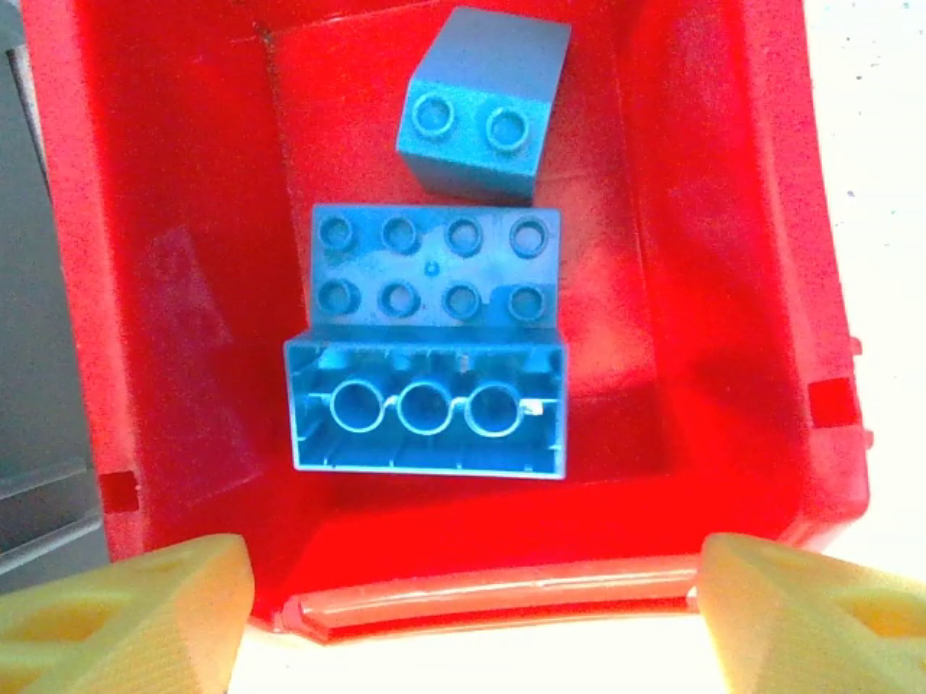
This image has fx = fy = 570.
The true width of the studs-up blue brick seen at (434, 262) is 6.2 cm.
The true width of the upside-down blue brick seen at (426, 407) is 6.3 cm.
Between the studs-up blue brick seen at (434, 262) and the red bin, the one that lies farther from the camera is the studs-up blue brick.
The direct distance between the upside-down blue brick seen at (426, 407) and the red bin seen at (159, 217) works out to 6.7 cm.
